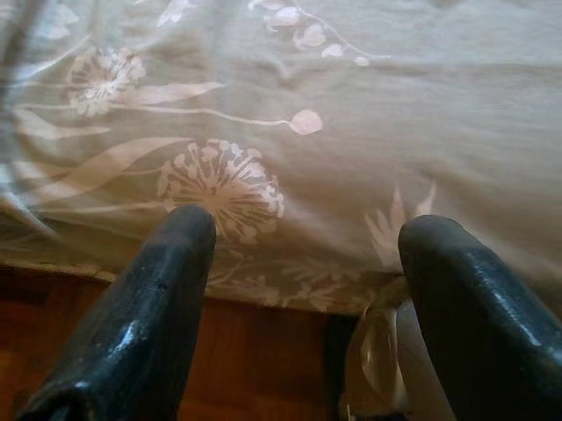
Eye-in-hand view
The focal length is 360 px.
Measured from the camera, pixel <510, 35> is 24 centimeters away.
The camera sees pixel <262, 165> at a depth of 22 centimeters.
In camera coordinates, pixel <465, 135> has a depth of 22 centimeters.
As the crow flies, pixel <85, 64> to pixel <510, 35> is 29 centimeters.
